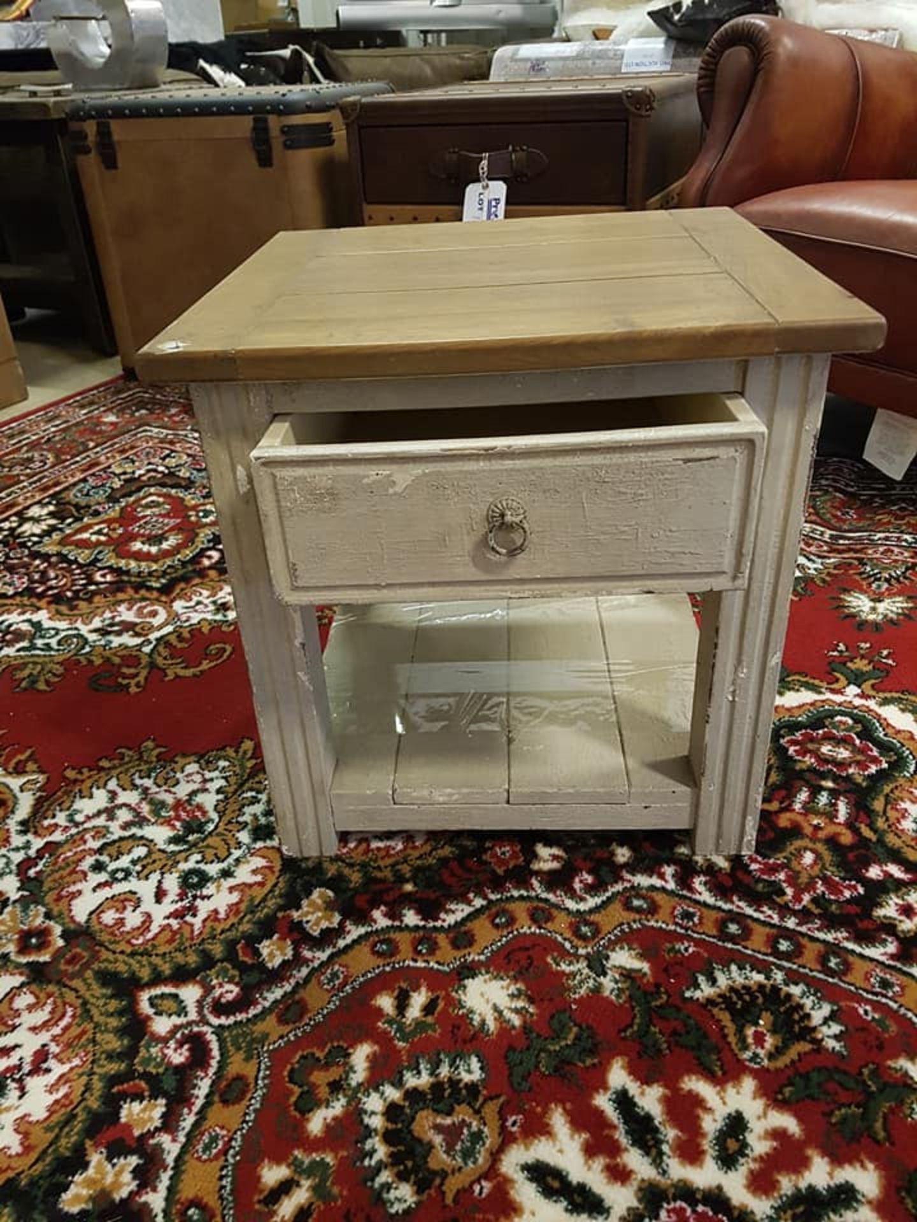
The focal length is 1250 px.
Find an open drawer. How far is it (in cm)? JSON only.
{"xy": [509, 501], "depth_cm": 95.1}
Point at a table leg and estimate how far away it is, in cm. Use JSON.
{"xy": [753, 613], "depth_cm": 105.9}
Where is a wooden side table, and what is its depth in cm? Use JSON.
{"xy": [518, 515], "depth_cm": 95.4}
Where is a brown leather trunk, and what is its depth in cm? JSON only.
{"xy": [523, 147], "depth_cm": 211.9}
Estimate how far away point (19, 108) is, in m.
2.534
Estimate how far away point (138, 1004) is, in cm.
106.7
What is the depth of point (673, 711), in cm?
125.2
